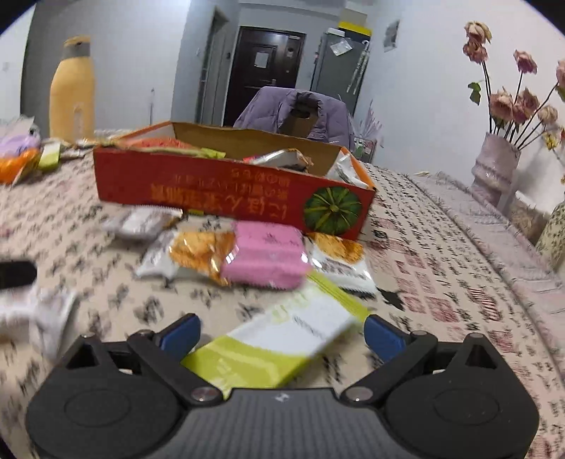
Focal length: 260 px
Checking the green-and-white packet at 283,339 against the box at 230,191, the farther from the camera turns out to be the box.
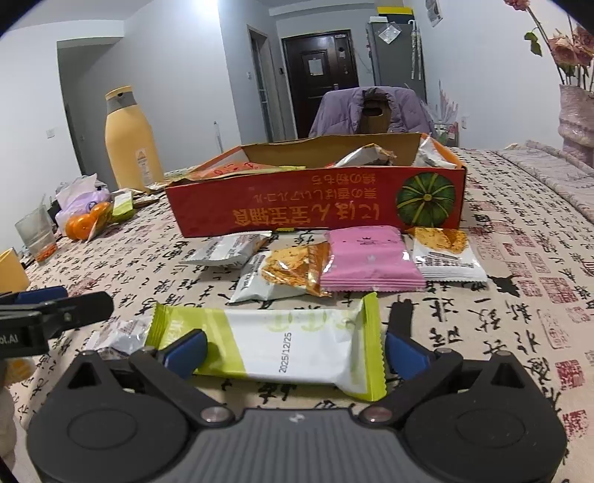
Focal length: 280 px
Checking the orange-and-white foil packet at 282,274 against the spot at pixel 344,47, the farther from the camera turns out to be the spot at pixel 344,47.
